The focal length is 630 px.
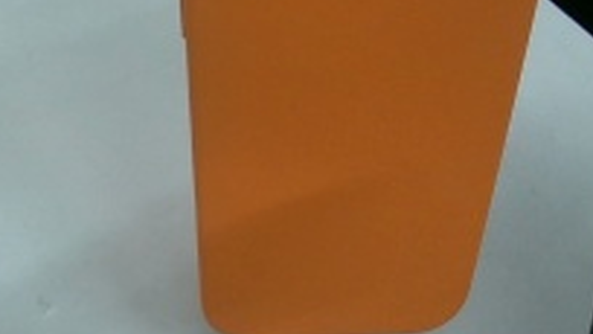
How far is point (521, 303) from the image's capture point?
0.888ft

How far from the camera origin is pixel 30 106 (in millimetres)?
221

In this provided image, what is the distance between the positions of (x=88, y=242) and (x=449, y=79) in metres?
0.12

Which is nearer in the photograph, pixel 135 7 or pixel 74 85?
pixel 74 85

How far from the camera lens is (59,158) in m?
0.21

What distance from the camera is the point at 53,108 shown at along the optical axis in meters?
0.23

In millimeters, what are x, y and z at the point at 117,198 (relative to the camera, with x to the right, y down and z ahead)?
(-62, 11, 214)

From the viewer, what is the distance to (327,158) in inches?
5.94

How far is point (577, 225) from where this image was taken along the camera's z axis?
1.046 feet

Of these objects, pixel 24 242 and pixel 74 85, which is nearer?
pixel 24 242

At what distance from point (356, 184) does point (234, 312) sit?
0.05 meters

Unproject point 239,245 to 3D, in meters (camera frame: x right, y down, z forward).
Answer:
(-0.015, 0.020, 0.158)

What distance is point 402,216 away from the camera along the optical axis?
6.38 inches

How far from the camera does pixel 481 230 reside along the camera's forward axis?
0.17m

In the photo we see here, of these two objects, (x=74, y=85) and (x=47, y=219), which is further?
(x=74, y=85)

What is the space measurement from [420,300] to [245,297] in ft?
0.16
